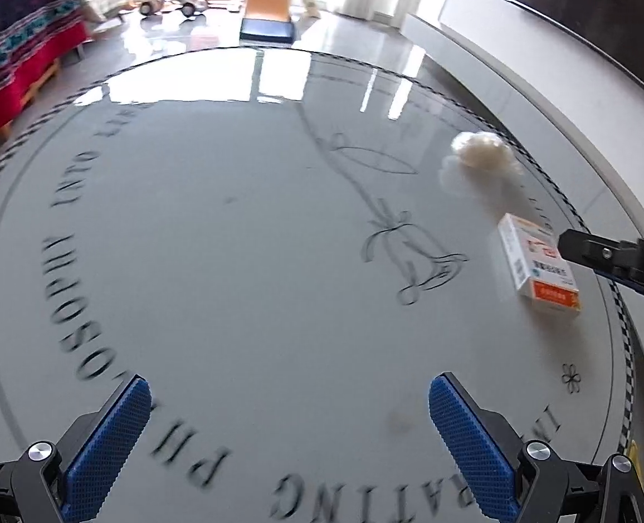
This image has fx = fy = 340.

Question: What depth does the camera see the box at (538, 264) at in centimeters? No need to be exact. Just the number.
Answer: 26

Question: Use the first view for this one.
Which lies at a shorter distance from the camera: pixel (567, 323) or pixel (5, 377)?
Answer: pixel (5, 377)

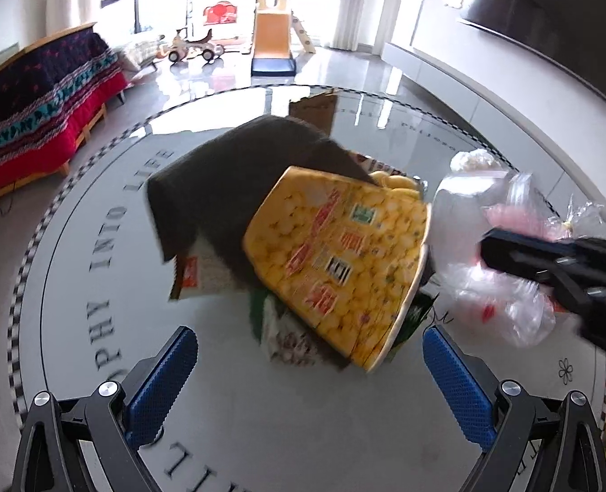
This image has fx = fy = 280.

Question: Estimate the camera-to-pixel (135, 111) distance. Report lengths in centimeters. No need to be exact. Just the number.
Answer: 129

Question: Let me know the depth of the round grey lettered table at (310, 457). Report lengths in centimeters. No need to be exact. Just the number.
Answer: 13

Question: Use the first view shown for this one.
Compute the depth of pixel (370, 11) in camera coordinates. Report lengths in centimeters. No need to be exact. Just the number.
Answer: 270

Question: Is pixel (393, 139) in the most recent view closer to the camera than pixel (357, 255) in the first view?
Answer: No.

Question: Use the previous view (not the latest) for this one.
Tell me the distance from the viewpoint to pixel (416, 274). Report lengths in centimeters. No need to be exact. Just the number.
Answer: 25

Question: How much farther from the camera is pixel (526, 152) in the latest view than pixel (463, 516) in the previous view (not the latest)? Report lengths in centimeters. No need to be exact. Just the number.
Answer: 74

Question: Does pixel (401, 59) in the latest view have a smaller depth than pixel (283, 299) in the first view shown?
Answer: No.

